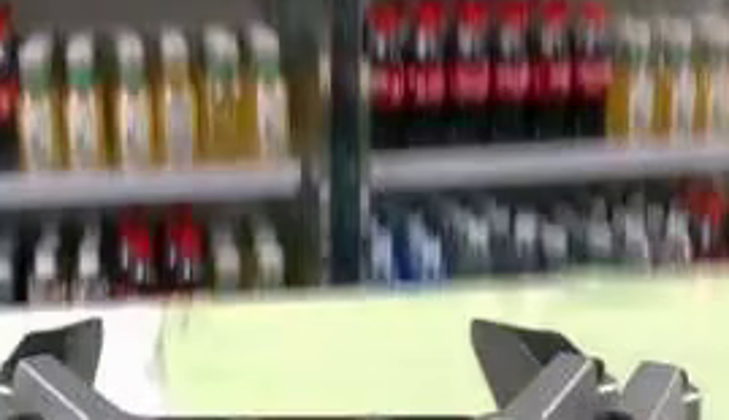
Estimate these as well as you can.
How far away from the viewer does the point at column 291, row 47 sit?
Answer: 1.36m
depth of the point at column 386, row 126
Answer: 1.29m
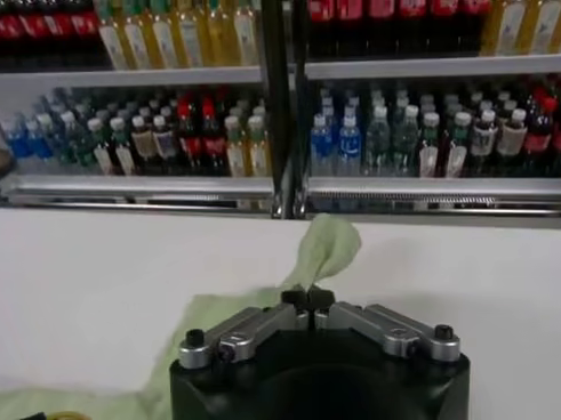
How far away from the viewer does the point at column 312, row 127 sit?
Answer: 1.11m
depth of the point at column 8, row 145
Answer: 1.29m
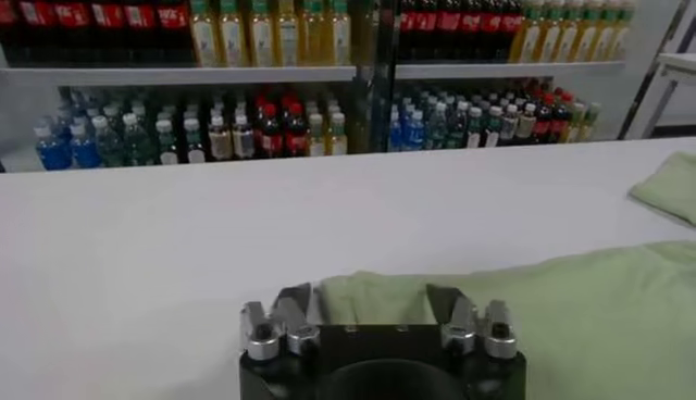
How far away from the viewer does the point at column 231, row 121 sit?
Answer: 1.07m
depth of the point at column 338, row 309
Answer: 0.23m
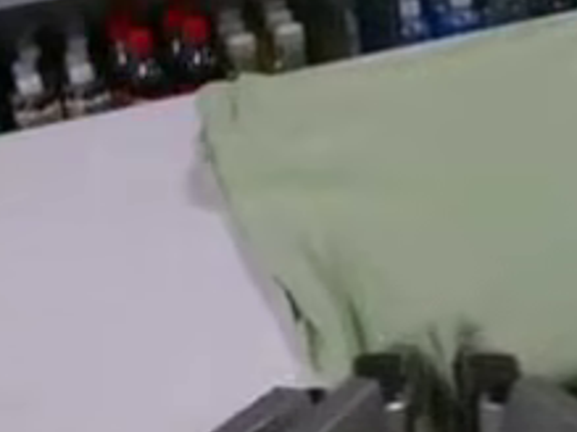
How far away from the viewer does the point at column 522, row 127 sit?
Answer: 0.39m
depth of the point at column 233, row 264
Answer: 0.35m
